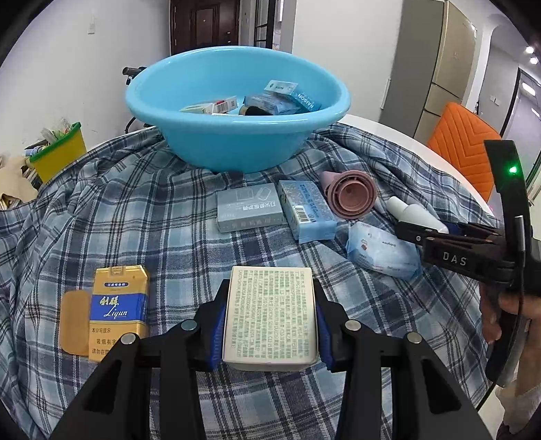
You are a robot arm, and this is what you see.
point (90, 203) distance from lens:
0.183 m
point (223, 137) distance from lens:
0.195 m
point (204, 352) distance from lens:
0.063 m
point (414, 121) distance from lens:
1.278 m
point (179, 354) distance from lens:
0.057 m
point (103, 280) distance from lens:
0.139 m
point (329, 200) distance from lens:
0.225 m
